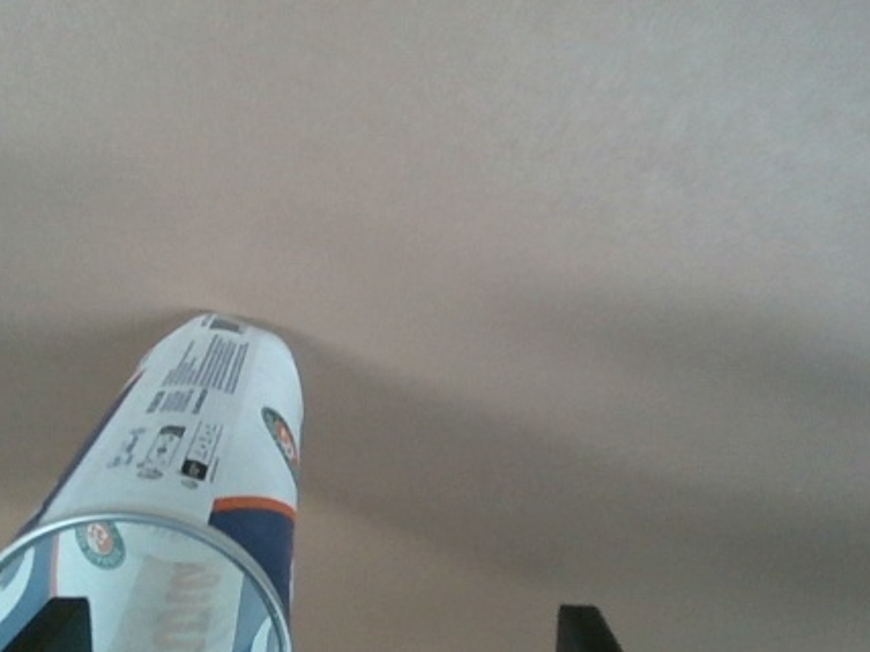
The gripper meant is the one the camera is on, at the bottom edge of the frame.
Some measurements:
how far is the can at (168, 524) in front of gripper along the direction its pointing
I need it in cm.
3.3 cm.
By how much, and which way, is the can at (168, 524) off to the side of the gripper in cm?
Left: 4.1 cm.
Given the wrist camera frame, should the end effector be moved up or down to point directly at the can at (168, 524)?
Up.
